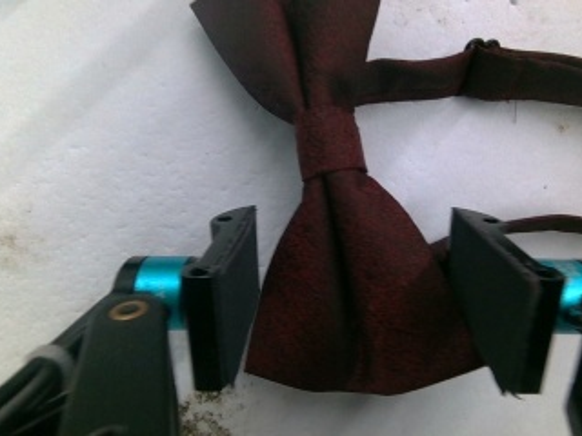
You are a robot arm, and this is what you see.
Ranking pixel <539, 24> and pixel <490, 222> by depth, the farther comes out as pixel <539, 24>.
Pixel <222, 99> is more remote from the camera than pixel <435, 284> by 4.0cm.
Comparing how far pixel <491, 404> and pixel <344, 344> are from the camera, the nearer is pixel <344, 344>.
